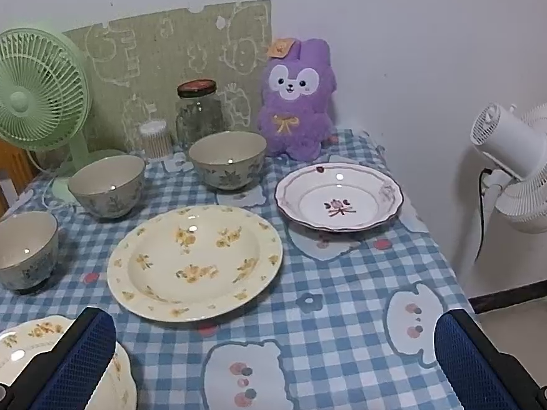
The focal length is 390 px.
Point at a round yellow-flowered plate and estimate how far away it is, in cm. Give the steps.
Location: (188, 265)
Endpoints: (108, 284), (281, 241)
Size in the image = √((281 − 108)² + (284 − 241)²) = 178 px
Real size ≈ 20.3 cm
Depth = focal length × real size / size in the image = 390 × 20.3 / 178 = 44.5 cm
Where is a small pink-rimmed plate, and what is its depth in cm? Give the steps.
Location: (334, 197)
Endpoints: (275, 197), (402, 197)
Size in the image = 402 − 275 = 127 px
Real size ≈ 17.6 cm
Depth = focal length × real size / size in the image = 390 × 17.6 / 127 = 54.0 cm
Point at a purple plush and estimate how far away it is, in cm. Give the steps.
Location: (299, 84)
Endpoints: (263, 96), (329, 101)
Size in the image = √((329 − 263)² + (101 − 96)²) = 66 px
Real size ≈ 11.7 cm
Depth = focal length × real size / size in the image = 390 × 11.7 / 66 = 69.1 cm
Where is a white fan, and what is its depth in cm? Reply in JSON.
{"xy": [546, 152], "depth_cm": 61.4}
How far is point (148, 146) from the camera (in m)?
0.704
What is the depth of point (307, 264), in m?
0.455
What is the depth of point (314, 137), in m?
0.663
